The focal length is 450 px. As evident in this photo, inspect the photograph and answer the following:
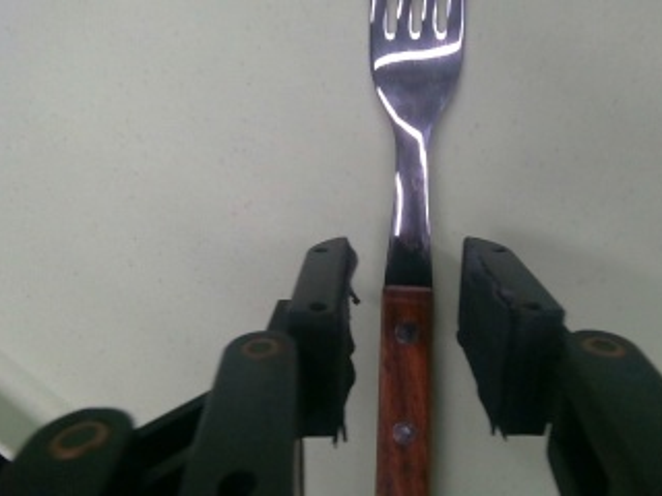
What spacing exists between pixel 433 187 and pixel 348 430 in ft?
0.245

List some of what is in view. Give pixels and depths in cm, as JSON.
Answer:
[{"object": "fork", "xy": [406, 207], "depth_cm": 11.9}]

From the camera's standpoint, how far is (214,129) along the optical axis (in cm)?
13.1

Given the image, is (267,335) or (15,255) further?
(15,255)

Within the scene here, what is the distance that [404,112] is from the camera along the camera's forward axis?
11.7 cm

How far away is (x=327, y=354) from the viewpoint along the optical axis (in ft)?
0.237

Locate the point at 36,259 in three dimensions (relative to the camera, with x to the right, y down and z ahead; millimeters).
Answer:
(-93, 4, 150)

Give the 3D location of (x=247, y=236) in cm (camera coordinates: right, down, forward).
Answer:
(-2.4, -0.3, 13.2)

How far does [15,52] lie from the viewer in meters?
0.144

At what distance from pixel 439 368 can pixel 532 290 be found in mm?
52

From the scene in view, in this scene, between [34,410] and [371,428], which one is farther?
[34,410]

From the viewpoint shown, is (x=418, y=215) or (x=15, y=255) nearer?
(x=418, y=215)

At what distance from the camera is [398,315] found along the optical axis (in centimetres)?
9.9

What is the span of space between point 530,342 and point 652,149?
0.070 m

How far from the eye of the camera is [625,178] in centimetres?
10.6

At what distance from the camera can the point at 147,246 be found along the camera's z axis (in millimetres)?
140

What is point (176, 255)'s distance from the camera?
0.138 meters

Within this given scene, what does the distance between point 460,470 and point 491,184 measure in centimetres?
8.1
